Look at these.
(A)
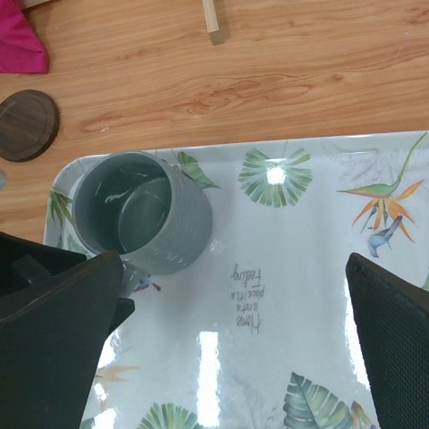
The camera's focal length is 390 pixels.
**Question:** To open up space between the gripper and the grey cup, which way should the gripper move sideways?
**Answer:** right

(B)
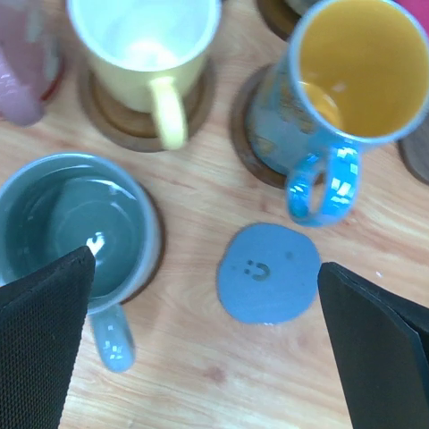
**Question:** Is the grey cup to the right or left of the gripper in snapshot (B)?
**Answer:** left

